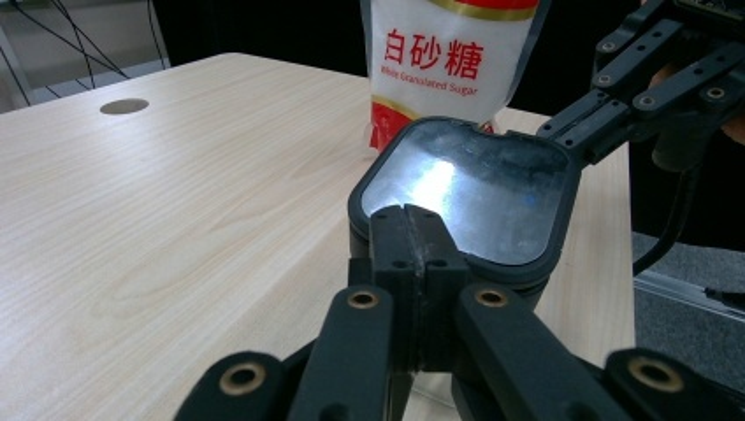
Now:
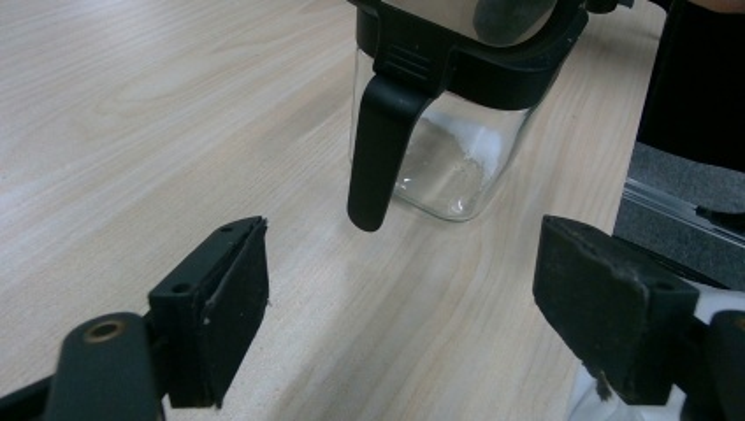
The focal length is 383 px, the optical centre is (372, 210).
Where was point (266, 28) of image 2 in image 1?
[261, 198]
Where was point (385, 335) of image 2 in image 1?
out of view
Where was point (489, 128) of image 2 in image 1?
hidden
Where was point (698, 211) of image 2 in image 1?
[707, 293]
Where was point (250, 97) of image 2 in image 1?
[247, 279]
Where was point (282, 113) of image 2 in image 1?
[279, 295]
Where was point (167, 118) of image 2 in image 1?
[164, 315]
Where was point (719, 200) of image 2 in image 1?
[725, 279]
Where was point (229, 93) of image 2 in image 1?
[226, 277]
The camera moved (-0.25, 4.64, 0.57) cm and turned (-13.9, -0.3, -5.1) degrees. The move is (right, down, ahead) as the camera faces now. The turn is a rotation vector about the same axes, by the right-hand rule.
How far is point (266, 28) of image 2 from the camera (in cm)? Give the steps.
Same point in image 1: (261, 198)
Lens distortion: small
With the camera's turn undone = (261, 198) rotated by (13.9, 0.3, 5.1) degrees = (264, 92)
Disparity in y = 92 - 28 = 64 px
Pixels from centre = 92 - 210 = -118 px
Depth = (focal length × move down - pixels from centre × move ahead) / disparity = (383 × 4.64 - (-118) × 0.57) / 64 = (1777.12 - (-67.26)) / 64 = 1844.38 / 64 = 28.8 cm
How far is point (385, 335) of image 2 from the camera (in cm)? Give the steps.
Same point in image 1: out of view, so can't triangulate
Depth by eye ≈ 14.6 cm
